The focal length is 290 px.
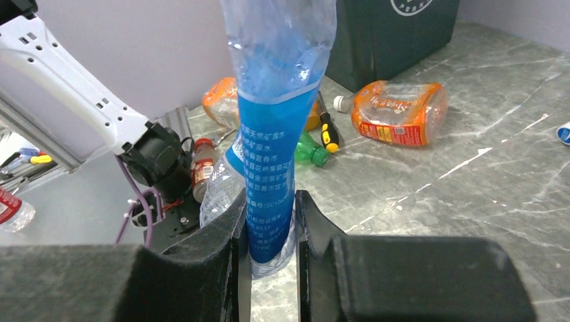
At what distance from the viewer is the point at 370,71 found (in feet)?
1.838

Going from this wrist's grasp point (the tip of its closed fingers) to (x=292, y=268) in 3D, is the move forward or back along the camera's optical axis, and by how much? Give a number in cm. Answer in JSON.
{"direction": "forward", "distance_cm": 25.1}

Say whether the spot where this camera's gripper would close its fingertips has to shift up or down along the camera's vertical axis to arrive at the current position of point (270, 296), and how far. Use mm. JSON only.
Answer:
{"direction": "down", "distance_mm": 162}

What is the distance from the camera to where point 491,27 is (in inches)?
25.51

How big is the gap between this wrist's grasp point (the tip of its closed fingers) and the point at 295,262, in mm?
286

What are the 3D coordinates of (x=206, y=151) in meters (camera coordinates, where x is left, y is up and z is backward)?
(0.159, 0.015, -0.551)

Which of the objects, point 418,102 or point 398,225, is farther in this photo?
point 418,102

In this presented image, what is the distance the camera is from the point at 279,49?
0.069 meters

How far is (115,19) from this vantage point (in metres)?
0.587

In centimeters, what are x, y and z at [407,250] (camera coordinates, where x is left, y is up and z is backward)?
(-1.4, -1.0, -3.4)

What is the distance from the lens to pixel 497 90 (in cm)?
51.9

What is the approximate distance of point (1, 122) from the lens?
601 mm

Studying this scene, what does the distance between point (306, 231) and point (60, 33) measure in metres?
0.713

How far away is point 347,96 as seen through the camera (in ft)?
2.024

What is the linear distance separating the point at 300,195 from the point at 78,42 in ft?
2.235

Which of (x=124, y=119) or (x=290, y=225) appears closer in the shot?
(x=290, y=225)

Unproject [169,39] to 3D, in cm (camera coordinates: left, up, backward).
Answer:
(27.3, 27.0, -65.2)

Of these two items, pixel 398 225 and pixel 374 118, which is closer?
pixel 398 225

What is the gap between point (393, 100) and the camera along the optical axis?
0.504 metres

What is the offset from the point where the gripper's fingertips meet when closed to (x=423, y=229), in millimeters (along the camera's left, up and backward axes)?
(-184, -74, -240)

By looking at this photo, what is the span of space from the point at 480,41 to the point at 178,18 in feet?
2.160

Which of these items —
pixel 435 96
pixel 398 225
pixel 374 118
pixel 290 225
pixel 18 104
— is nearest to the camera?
pixel 290 225

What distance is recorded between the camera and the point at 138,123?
1.430 feet

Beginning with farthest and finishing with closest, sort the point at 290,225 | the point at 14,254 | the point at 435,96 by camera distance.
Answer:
the point at 435,96 > the point at 290,225 > the point at 14,254

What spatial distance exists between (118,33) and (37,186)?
1.401ft

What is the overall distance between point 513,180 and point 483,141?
3.13 inches

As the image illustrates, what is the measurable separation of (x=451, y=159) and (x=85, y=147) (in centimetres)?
80.5
